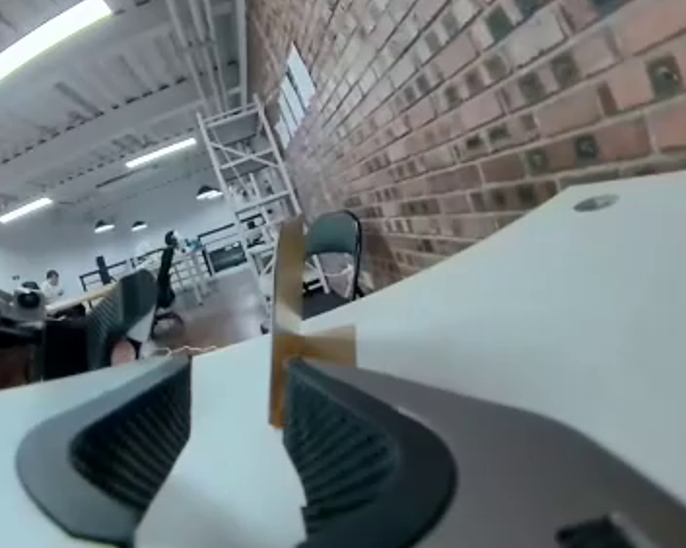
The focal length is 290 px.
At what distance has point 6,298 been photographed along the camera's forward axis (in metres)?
0.12

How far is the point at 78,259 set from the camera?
3.57 metres

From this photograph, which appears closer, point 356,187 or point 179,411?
point 179,411

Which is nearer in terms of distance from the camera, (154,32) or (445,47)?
(445,47)

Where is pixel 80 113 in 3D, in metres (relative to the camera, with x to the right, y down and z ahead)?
(-3.210, -1.940, 2.300)

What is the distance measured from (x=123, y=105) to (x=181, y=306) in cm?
294.7

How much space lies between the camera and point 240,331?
2.82m

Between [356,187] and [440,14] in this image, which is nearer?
[440,14]

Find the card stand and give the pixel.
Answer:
(294, 298)

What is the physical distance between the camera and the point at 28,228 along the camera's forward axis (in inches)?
120.46

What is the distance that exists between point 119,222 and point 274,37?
4034 millimetres

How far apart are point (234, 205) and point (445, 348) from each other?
2741 millimetres

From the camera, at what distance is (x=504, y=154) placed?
0.56 metres

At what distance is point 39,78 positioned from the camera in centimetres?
122.6

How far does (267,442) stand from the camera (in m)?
0.18

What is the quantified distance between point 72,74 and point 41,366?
3262 mm

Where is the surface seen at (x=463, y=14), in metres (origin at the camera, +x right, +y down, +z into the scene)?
(0.271, -0.460, 0.438)

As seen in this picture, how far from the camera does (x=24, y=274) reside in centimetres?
320.9
